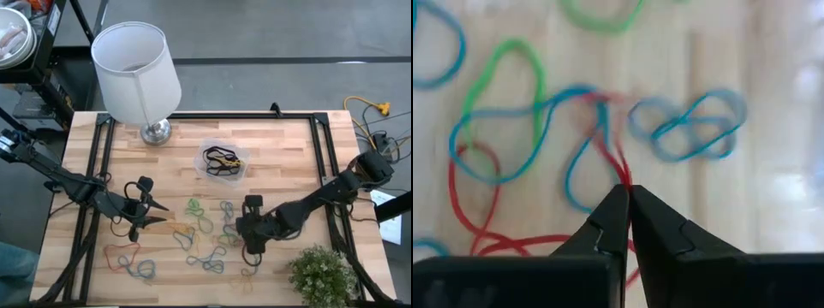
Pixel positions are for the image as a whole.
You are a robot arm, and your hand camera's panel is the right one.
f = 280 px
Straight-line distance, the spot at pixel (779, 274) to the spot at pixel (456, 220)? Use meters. Roughly 0.14 m in a straight line.
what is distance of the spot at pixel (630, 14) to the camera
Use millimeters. The camera is 172 mm from the spot at pixel (630, 14).
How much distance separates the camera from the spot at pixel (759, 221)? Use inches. Somewhere near 7 in.
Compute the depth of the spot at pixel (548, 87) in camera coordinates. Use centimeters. It's roughly 15 cm from the lens.
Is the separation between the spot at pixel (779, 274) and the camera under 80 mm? Yes.
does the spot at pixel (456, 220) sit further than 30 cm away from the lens No.
